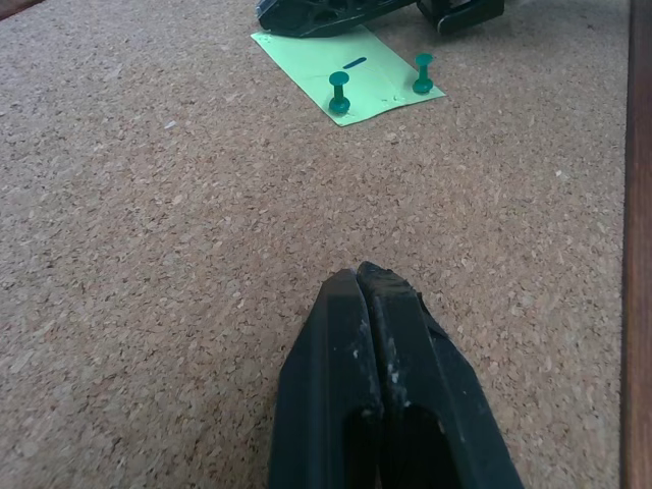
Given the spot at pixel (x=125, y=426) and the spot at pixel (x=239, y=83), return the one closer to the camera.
the spot at pixel (x=125, y=426)
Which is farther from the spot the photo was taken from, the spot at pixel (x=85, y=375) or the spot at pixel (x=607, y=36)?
the spot at pixel (x=607, y=36)
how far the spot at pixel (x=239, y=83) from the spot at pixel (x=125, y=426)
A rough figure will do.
approx. 126 mm
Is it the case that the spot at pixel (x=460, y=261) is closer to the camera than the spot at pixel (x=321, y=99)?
yes
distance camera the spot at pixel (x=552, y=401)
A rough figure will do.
approx. 91 mm
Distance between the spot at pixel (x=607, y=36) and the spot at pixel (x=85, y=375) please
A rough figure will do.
approx. 261 mm
